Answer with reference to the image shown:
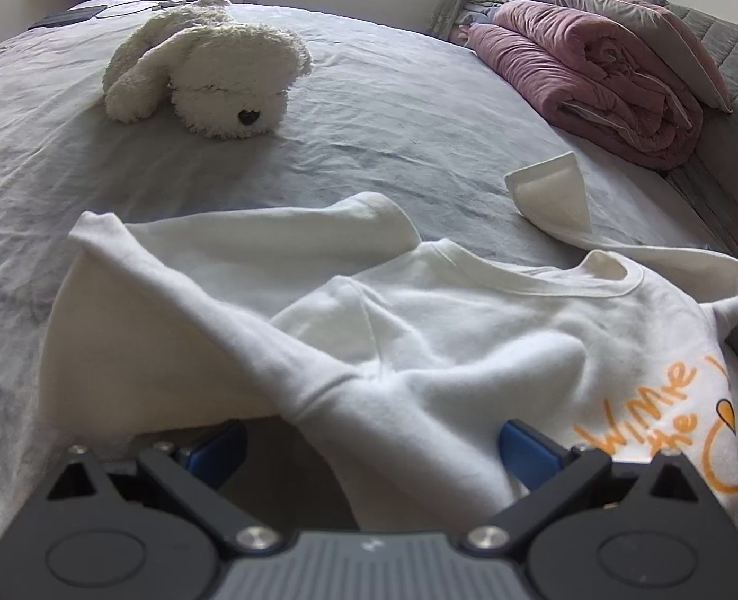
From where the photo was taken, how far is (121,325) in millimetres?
132

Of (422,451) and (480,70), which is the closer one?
(422,451)

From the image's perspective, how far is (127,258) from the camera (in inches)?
5.20

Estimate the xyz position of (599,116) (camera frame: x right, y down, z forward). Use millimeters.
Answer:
(519, -427, 721)

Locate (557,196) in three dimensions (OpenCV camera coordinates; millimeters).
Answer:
(187, -106, 356)

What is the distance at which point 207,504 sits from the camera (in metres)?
0.06

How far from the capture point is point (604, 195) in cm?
52.5

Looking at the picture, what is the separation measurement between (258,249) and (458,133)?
1.233 ft

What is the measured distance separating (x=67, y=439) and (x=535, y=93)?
968 mm

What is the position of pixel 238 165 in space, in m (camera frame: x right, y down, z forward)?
(-0.110, -0.115, 0.309)

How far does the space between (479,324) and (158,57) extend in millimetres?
351

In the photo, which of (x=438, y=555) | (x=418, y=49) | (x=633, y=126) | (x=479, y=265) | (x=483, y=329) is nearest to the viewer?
(x=438, y=555)

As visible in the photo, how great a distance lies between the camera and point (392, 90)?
55.4cm

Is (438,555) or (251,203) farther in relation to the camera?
(251,203)

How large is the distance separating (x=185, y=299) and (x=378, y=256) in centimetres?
13.4

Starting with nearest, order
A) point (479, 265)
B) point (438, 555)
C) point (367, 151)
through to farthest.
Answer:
1. point (438, 555)
2. point (479, 265)
3. point (367, 151)

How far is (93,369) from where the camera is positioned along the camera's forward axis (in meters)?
0.13

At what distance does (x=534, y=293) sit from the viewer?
0.22 m

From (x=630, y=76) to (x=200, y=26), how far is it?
89.9 cm

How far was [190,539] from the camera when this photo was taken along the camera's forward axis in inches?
2.07

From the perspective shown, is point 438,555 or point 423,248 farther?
point 423,248

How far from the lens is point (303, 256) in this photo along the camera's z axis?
0.775 feet

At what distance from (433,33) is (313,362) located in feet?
7.45
